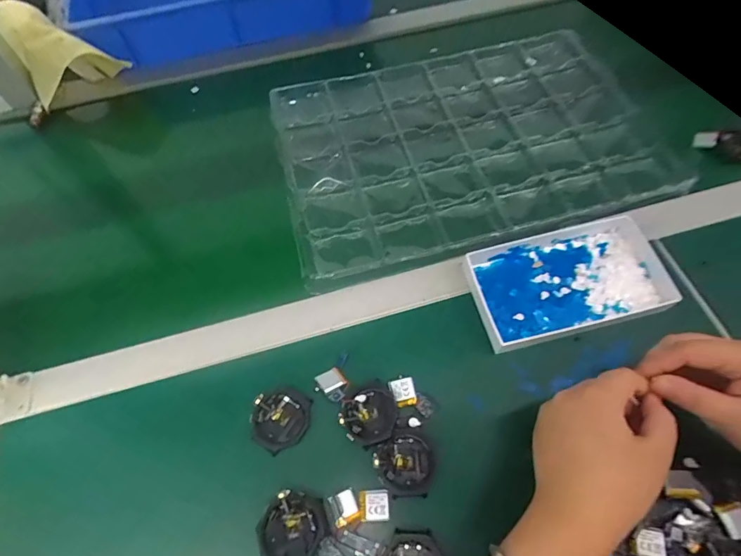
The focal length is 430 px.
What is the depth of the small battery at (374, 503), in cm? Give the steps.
Endpoints: (374, 489), (374, 521)
Actual size ≈ 2.5 cm
Apparent size = 521 − 489 = 32 px
Depth = focal length × actual size / apparent size = 430 × 2.5 / 32 = 33.6 cm
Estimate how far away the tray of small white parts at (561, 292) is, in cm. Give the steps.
Endpoints: (475, 305), (659, 257)
Actual size ≈ 18.6 cm
Apparent size = √((659 − 475)² + (305 − 257)²) = 190 px
Depth = focal length × actual size / apparent size = 430 × 18.6 / 190 = 42.1 cm
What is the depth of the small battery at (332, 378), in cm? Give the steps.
Endpoints: (318, 387), (343, 375)
Actual size ≈ 2.5 cm
Apparent size = √((343 − 318)² + (387 − 375)²) = 28 px
Depth = focal length × actual size / apparent size = 430 × 2.5 / 28 = 38.4 cm
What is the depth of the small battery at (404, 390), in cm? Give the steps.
Endpoints: (400, 377), (408, 406)
Actual size ≈ 2.7 cm
Apparent size = √((408 − 400)² + (406 − 377)²) = 30 px
Depth = focal length × actual size / apparent size = 430 × 2.7 / 30 = 38.7 cm
